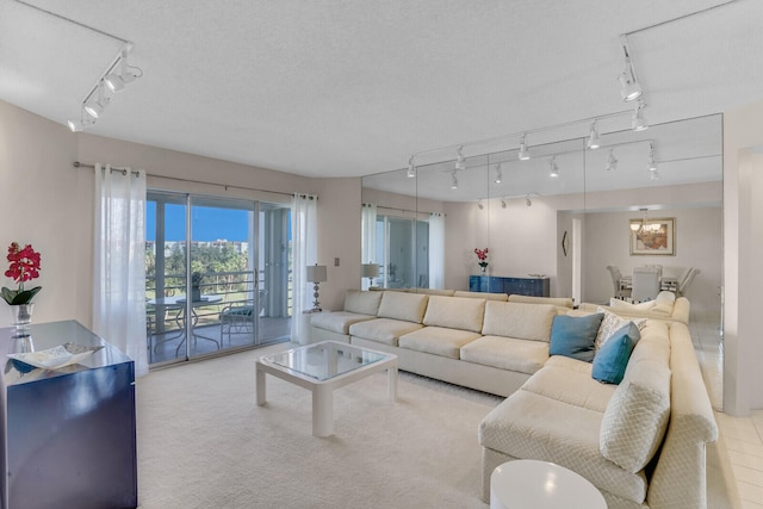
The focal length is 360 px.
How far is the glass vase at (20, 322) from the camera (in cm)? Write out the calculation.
Edge pixels: (22, 303), (22, 337)
True span ≈ 25.0 cm
Span in the image = 337 - 303 = 34 px
Depth = focal length * true span / span in the image = 360 * 25.0 / 34 = 264.7 cm
